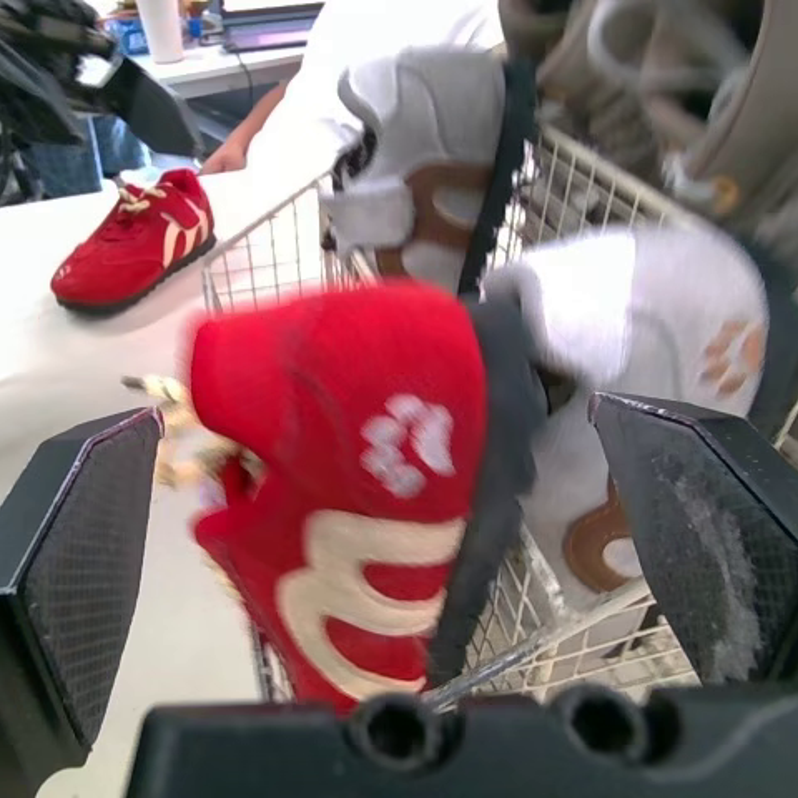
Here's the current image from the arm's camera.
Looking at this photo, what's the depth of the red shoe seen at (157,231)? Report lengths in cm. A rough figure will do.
52cm

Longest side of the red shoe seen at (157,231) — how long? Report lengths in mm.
152mm

